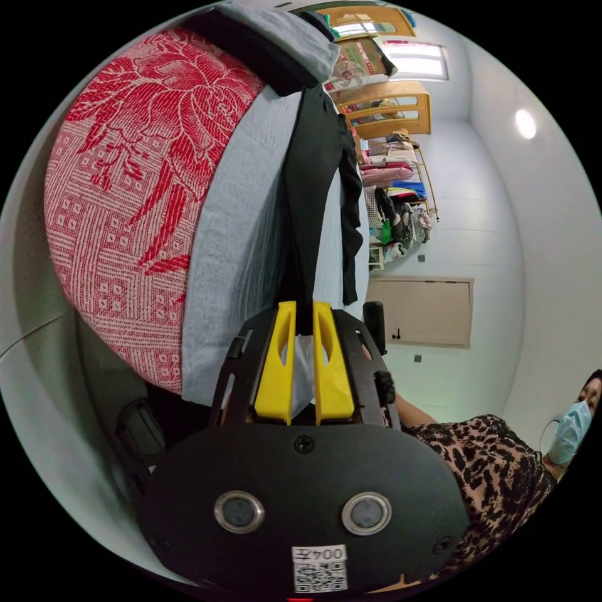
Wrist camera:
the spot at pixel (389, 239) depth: 2.0 metres
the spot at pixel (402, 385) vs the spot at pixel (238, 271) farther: the spot at pixel (402, 385)
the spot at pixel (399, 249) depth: 2.1 metres
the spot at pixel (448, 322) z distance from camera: 2.1 metres
